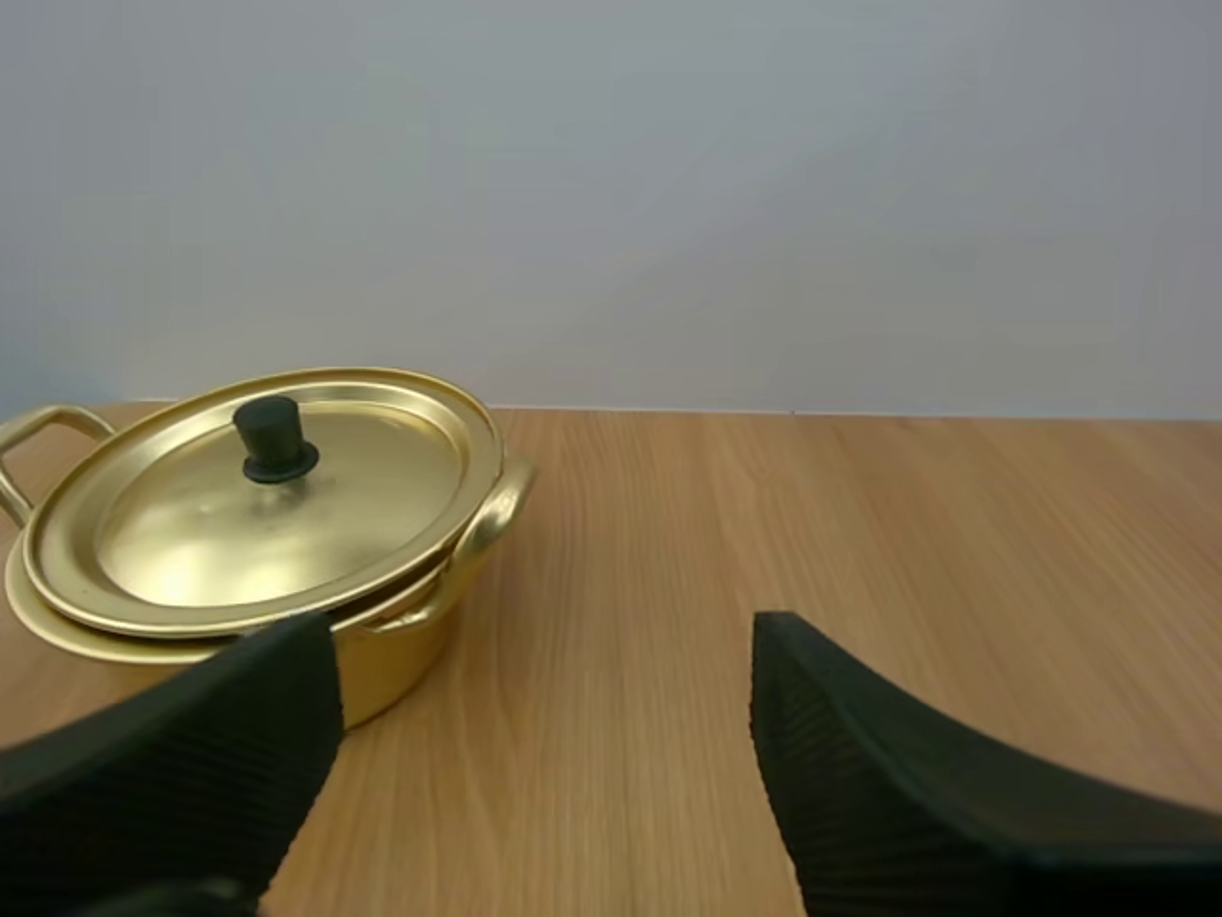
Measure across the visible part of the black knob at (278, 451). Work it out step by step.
True size ≈ 3.2 cm
Edge pixels: (265, 399), (286, 482)
Size in the image = √((286 − 265)² + (482 − 399)²) = 86 px
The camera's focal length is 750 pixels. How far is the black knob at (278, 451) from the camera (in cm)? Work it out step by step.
Depth = focal length × true size / size in the image = 750 × 3.2 / 86 = 27.9 cm
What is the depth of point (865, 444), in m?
0.470
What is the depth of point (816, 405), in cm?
50.4
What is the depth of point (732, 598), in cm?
34.3
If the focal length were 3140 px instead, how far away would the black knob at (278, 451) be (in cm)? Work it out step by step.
Depth = focal length × true size / size in the image = 3140 × 3.2 / 86 = 116.8 cm
